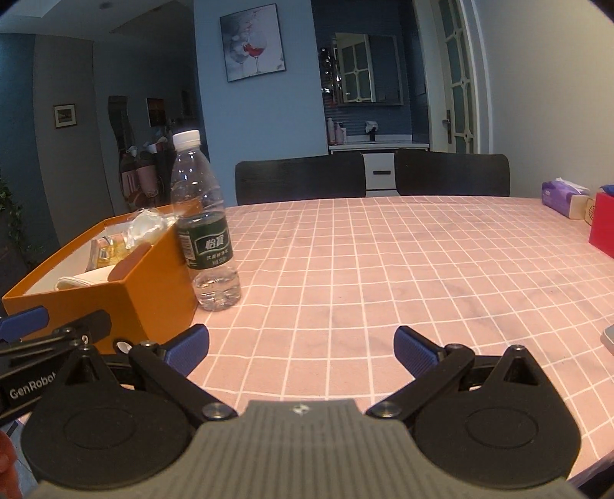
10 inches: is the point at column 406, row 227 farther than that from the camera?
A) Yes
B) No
A) Yes
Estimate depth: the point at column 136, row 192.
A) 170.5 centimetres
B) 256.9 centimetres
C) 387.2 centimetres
B) 256.9 centimetres
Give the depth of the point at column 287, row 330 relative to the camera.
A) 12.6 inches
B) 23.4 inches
A) 12.6 inches
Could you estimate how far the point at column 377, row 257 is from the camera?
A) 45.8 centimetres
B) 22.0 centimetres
A) 45.8 centimetres
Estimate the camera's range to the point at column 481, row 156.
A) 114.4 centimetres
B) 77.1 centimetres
B) 77.1 centimetres
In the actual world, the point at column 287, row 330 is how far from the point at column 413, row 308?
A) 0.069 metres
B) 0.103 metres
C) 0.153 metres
C) 0.153 metres
